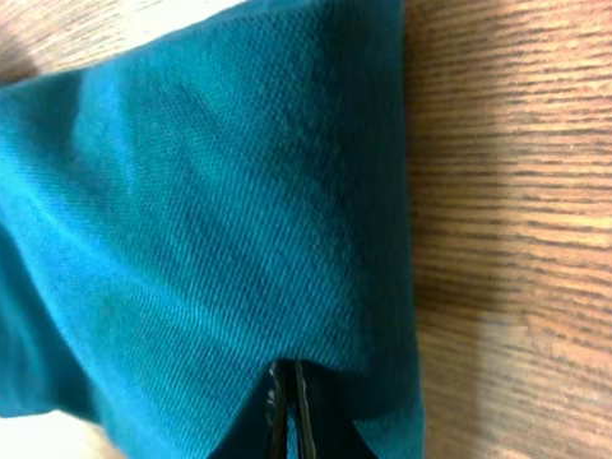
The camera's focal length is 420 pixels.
Prompt: what's the real distance the spot at pixel (19,106) to the spot at pixel (142,318)
Answer in cm. Roughly is fine.
Response: Somewhere around 7 cm.

Prompt: Not the pixel distance, the real one: how far is the spot at pixel (93,129) from the spot at pixel (469,149) in cm? Roughly is fine.
Response: The distance is about 10 cm.

Prompt: Ranking the spot at pixel (19,106) and the spot at pixel (469,149) by distance from the camera, which comes out farther?
Response: The spot at pixel (19,106) is the more distant one.

Prompt: Compute the depth of the spot at pixel (142,318) in camera coordinates. Answer in cm. Roughly is fine.
Response: The depth is 11 cm.

Prompt: Determine whether the spot at pixel (422,42) is located at a distance greater than 4 cm from the camera.
Response: yep

Prompt: More than 6 cm between the camera and the spot at pixel (93,129)?
Response: yep

